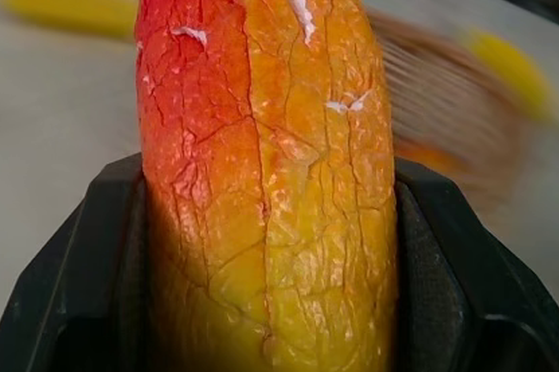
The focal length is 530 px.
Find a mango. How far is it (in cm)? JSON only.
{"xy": [262, 183], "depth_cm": 6.6}
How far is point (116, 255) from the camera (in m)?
0.062
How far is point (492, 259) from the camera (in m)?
0.064
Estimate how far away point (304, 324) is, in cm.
6.4
